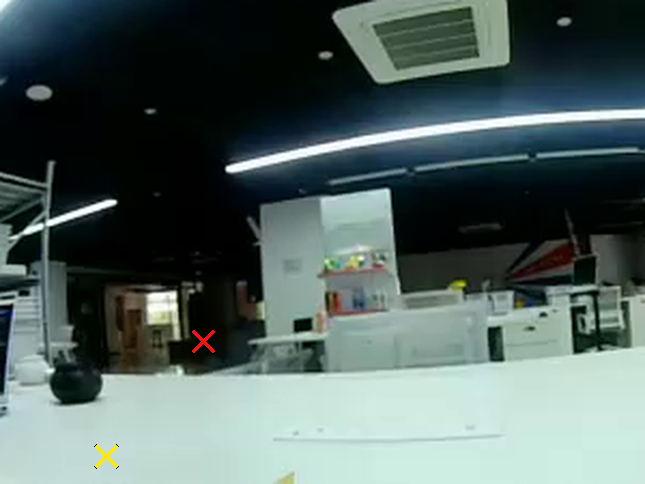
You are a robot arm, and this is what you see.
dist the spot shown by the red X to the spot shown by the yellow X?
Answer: I'd say 5.3 metres.
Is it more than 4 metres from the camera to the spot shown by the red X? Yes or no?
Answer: Yes.
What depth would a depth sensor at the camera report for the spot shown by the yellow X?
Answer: 0.5 metres from the camera.
